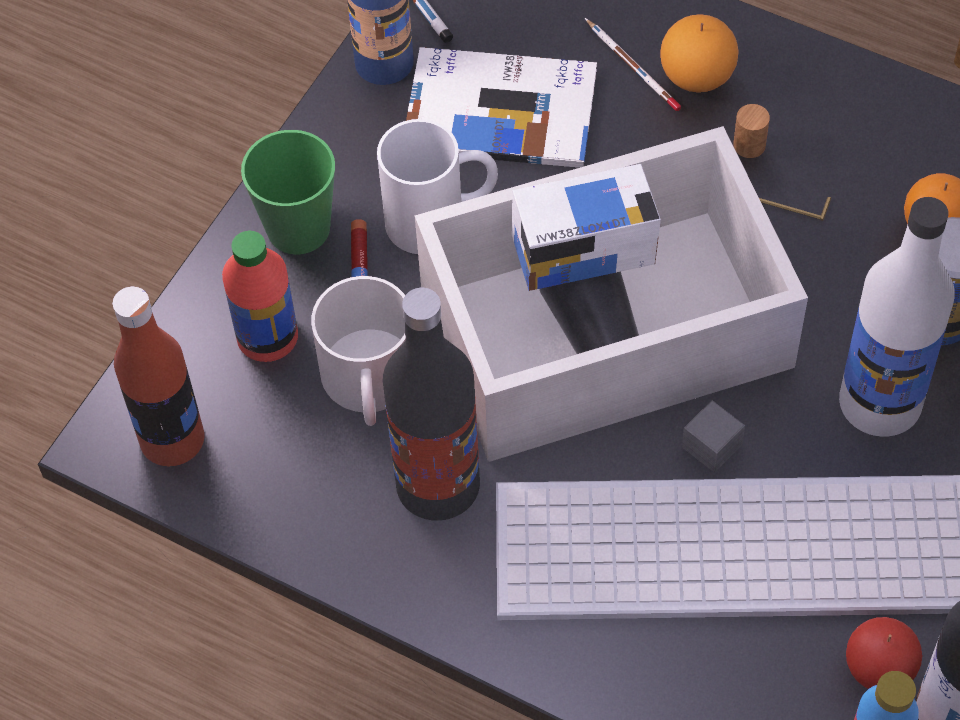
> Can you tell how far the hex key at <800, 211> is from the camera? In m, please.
2.1
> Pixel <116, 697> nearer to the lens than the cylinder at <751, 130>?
no
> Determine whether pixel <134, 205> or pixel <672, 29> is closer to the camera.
pixel <672, 29>
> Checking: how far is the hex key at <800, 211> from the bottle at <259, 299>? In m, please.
0.5
